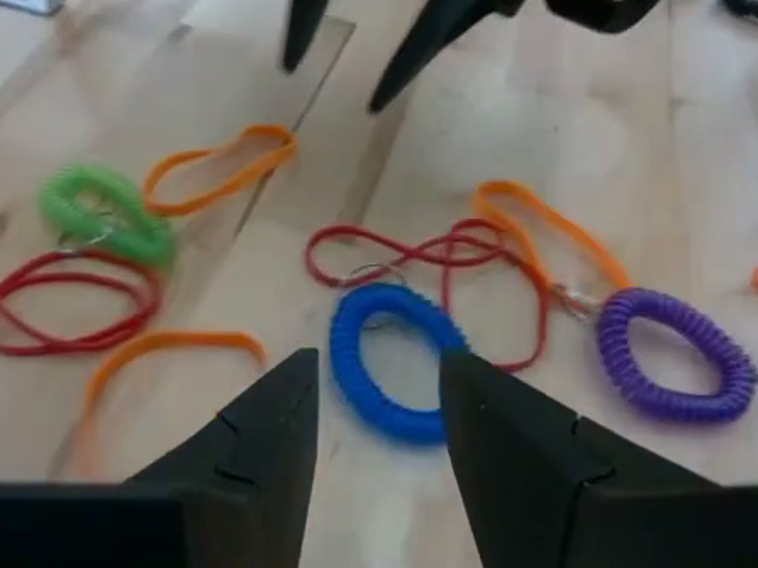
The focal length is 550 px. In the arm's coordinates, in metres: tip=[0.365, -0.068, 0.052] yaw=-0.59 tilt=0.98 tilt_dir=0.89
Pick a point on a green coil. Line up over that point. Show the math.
Green coil: pixel (134, 234)
Where the gripper would land: (340, 468)
Error right in the image ≈ -0.076 m
Error up in the image ≈ 0.081 m
Image right, in the arm's axes = (cos(yaw), sin(yaw)) = (cos(-0.59), sin(-0.59)) = (0.831, -0.556)
Image up, in the arm's axes = (-sin(yaw), cos(yaw)) = (0.556, 0.831)
Move = error right * image right + error up * image up = -0.076 * (0.831, -0.556) + 0.081 * (0.556, 0.831) = (-0.018, 0.110) m
Target = tip + move = (0.365, -0.068) + (-0.018, 0.110) = (0.347, 0.042) m
Distance to move = sqrt((-0.018)^2 + 0.110^2) = 0.111 m
Already lined up (within 0.02 m)? 0.111 >= 0.02, so no
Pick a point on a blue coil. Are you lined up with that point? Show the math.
Blue coil: pixel (406, 424)
Where the gripper would land: (340, 468)
Error right in the image ≈ 0.019 m
Error up in the image ≈ 0.011 m
Image right, in the arm's axes = (cos(yaw), sin(yaw)) = (cos(-0.59), sin(-0.59)) = (0.831, -0.556)
Image up, in the arm's axes = (-sin(yaw), cos(yaw)) = (0.556, 0.831)
Move = error right * image right + error up * image up = 0.019 * (0.831, -0.556) + 0.011 * (0.556, 0.831) = (0.022, -0.001) m
Target = tip + move = (0.365, -0.068) + (0.022, -0.001) = (0.387, -0.069) m
Distance to move = sqrt(0.022^2 + (-0.001)^2) = 0.022 m
Lined up (within 0.02 m)? 0.022 >= 0.02, so no
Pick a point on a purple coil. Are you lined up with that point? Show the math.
Purple coil: pixel (670, 404)
Where the gripper would land: (340, 468)
Error right in the image ≈ 0.108 m
Error up in the image ≈ 0.020 m
Image right, in the arm's axes = (cos(yaw), sin(yaw)) = (cos(-0.59), sin(-0.59)) = (0.831, -0.556)
Image up, in the arm's axes = (-sin(yaw), cos(yaw)) = (0.556, 0.831)
Move = error right * image right + error up * image up = 0.108 * (0.831, -0.556) + 0.020 * (0.556, 0.831) = (0.101, -0.043) m
Target = tip + move = (0.365, -0.068) + (0.101, -0.043) = (0.466, -0.111) m
Distance to move = sqrt(0.101^2 + (-0.043)^2) = 0.110 m
Lined up (within 0.02 m)? 0.110 >= 0.02, so no
